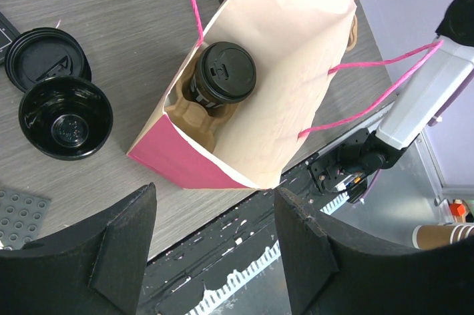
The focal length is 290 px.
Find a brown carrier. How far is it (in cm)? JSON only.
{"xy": [191, 108], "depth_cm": 45.2}
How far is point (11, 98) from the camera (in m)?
0.389
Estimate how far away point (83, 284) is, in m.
0.069
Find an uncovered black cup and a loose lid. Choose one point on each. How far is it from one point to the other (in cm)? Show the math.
Uncovered black cup: at (65, 116), depth: about 38.1 cm
Loose lid: at (46, 54), depth: about 37.0 cm
Difference in the image plane: about 8.1 cm
Depth difference = 38.1 - 37.0 = 1.1 cm
Distance = sqrt(difference in the image plane^2 + depth difference^2) = sqrt(8.1^2 + 1.1^2) = 8.2 cm
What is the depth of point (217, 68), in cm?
39.3
